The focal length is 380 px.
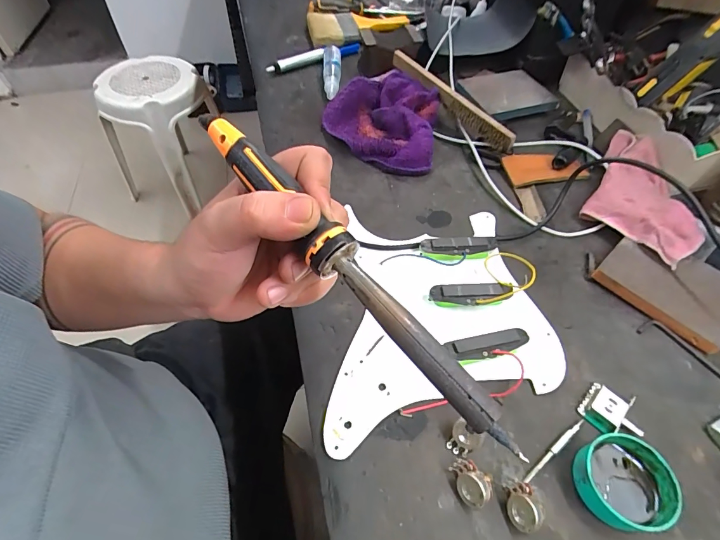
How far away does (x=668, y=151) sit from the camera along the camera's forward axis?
476 mm

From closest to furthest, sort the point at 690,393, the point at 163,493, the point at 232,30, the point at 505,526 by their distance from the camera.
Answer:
the point at 505,526
the point at 163,493
the point at 690,393
the point at 232,30

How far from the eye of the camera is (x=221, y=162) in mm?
1600

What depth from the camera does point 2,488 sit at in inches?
8.30

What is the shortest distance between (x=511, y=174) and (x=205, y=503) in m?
0.508

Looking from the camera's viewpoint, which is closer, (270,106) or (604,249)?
(604,249)

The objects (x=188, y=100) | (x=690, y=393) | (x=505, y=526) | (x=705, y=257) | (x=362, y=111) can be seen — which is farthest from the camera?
(x=188, y=100)

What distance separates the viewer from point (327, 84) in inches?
23.50

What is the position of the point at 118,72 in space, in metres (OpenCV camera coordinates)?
(-0.768, -0.628, 1.202)

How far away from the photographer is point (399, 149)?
500 millimetres

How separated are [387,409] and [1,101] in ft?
8.120

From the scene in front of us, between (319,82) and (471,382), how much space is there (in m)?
0.577

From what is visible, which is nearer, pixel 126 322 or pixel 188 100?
pixel 126 322

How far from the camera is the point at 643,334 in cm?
37.4

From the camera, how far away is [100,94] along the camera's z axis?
1.137 metres

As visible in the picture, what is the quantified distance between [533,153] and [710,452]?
0.374 meters

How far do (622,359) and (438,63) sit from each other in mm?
561

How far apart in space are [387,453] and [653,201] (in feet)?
1.357

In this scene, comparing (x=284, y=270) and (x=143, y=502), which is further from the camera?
(x=143, y=502)

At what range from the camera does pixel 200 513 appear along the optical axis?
13.68 inches

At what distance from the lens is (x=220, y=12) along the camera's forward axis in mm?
1682

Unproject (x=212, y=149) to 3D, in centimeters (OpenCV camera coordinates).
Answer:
(-62.1, -50.5, 159.0)

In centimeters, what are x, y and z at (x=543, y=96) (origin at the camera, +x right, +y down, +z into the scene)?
(28.1, -26.6, 59.1)
